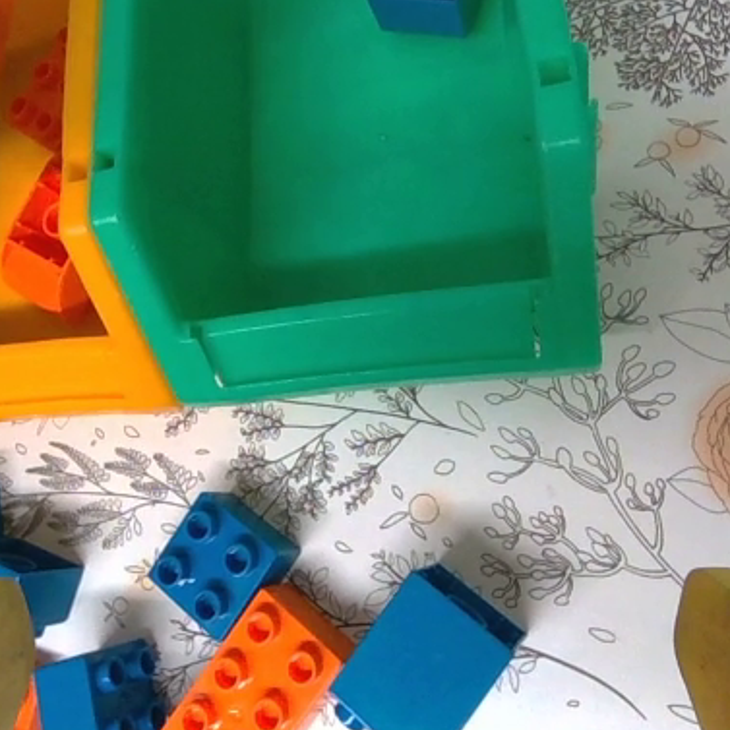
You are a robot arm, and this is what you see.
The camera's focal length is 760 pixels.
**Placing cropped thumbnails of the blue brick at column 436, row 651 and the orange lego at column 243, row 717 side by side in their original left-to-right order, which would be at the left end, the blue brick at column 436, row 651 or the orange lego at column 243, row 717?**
The orange lego.

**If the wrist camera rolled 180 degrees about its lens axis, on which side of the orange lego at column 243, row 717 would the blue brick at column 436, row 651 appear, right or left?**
Left.

